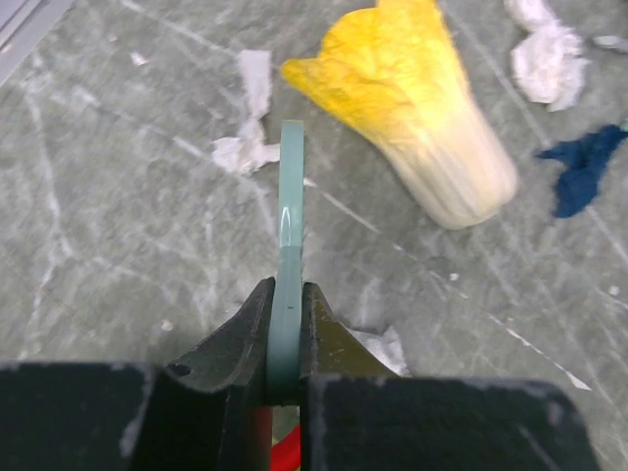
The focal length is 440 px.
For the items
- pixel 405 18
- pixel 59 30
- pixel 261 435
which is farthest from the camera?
pixel 59 30

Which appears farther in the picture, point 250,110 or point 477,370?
point 250,110

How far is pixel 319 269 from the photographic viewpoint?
0.39 metres

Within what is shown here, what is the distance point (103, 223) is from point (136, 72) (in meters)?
0.15

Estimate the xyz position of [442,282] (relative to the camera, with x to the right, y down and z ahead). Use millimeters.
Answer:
(114, 42, 389)

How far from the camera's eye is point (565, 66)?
389mm

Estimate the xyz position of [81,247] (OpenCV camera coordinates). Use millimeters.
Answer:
(-212, 11, 395)

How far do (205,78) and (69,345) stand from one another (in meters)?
0.27

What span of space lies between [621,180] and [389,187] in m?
0.21

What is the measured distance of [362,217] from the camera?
1.302 feet

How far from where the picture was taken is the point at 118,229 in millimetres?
397

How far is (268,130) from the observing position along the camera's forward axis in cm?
40.8

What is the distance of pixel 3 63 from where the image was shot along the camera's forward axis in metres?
0.42

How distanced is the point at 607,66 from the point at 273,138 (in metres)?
0.32

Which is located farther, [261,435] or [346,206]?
[346,206]

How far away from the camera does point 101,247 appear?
0.40m

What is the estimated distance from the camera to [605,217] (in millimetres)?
395

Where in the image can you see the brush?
(290,192)
